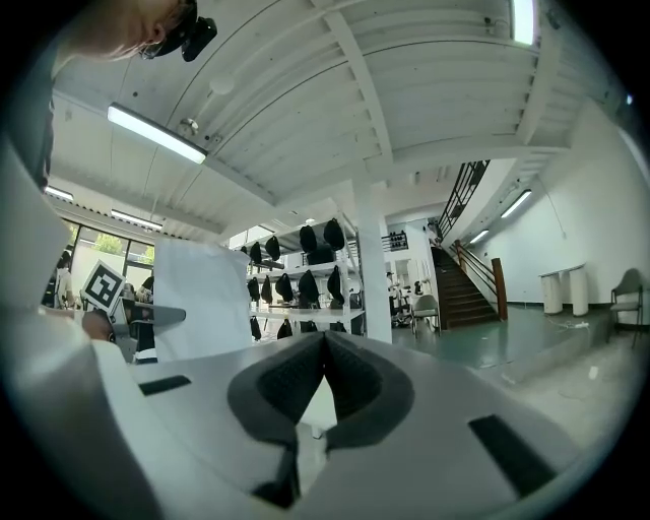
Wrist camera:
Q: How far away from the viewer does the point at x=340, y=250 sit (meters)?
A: 1.18
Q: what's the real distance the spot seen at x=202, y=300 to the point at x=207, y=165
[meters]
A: 2.04
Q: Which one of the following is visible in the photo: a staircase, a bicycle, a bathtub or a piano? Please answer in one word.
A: Staircase
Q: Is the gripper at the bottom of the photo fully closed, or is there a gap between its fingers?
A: The fingers meet at their tips, with a gap remaining between them lower down.
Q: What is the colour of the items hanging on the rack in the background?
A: The items hanging on the rack are black.
